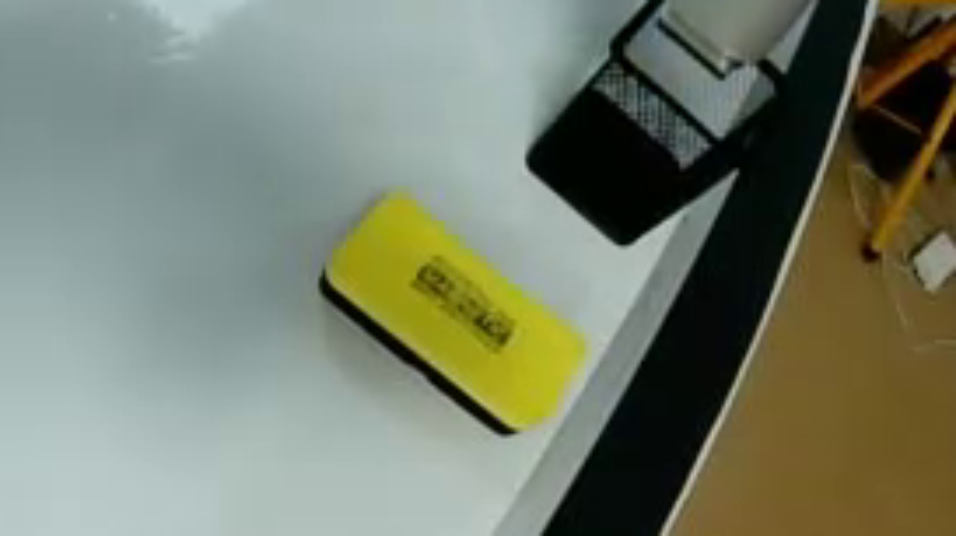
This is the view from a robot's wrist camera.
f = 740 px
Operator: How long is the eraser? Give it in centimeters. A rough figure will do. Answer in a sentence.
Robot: I make the eraser about 11 cm.
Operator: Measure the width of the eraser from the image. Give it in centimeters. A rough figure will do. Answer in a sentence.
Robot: My estimate is 5 cm.
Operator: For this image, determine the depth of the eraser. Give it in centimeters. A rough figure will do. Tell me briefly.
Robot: Around 30 cm.
